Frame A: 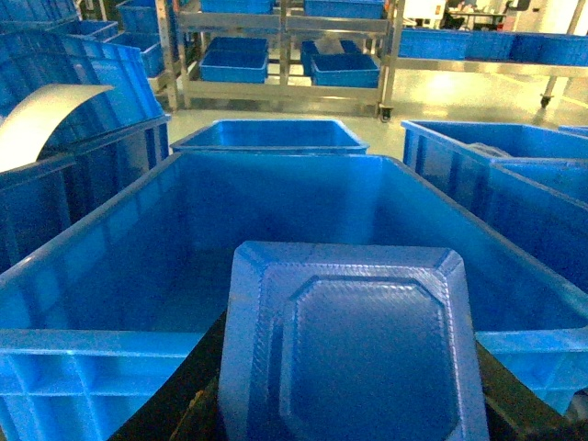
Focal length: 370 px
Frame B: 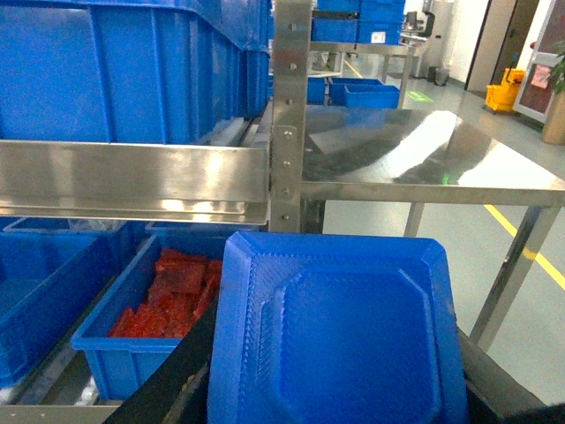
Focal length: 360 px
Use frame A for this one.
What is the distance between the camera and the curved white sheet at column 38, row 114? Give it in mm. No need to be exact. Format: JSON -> {"value_mm": 465}
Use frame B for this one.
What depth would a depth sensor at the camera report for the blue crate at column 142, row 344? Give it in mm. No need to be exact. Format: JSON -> {"value_mm": 667}
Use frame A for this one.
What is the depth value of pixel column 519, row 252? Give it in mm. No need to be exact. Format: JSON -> {"value_mm": 251}
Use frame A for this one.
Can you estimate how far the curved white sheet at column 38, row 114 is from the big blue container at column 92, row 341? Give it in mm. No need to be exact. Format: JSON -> {"value_mm": 441}
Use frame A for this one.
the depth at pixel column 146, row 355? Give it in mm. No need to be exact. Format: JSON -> {"value_mm": 149}
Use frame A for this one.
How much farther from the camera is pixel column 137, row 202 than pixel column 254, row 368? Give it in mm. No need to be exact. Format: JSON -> {"value_mm": 294}
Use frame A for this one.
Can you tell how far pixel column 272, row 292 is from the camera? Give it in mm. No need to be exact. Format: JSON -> {"value_mm": 64}
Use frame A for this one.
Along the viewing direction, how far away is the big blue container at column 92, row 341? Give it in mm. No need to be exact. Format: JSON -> {"value_mm": 153}
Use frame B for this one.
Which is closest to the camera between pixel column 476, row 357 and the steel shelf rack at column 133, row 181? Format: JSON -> {"value": "pixel column 476, row 357"}
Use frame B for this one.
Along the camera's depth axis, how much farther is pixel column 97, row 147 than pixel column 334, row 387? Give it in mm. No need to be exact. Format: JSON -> {"value_mm": 349}
